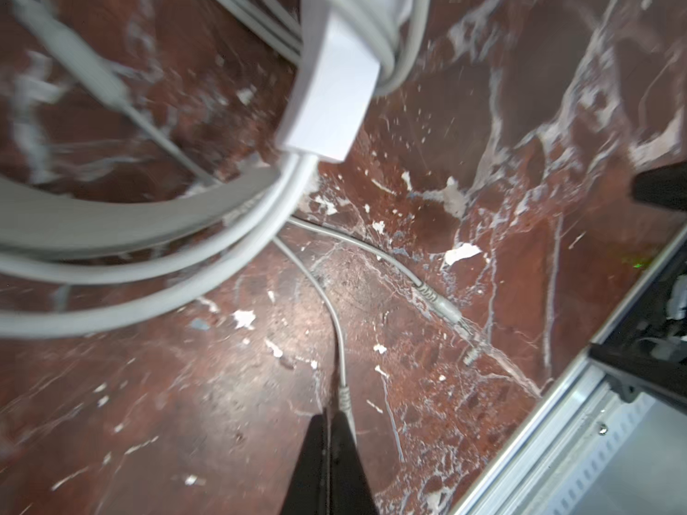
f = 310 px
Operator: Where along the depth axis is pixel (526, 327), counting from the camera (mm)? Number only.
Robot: 235
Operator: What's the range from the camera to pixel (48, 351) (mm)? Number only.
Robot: 119
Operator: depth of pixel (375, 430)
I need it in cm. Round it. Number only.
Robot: 20
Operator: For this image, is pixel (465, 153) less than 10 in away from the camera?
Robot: Yes
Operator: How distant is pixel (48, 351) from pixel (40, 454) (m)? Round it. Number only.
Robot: 0.04
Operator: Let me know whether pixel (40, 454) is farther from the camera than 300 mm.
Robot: No
